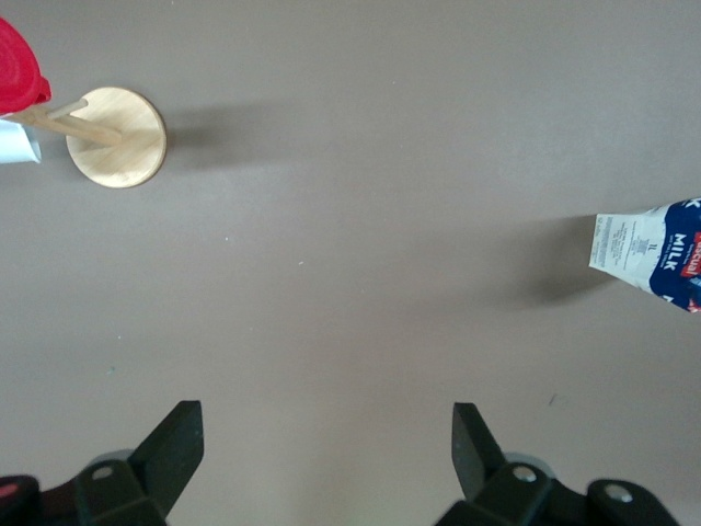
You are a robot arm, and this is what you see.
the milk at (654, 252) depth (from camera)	460 millimetres
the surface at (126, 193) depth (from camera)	558 millimetres
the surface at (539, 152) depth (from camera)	546 millimetres
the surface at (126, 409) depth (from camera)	606 millimetres
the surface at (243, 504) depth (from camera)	629 millimetres
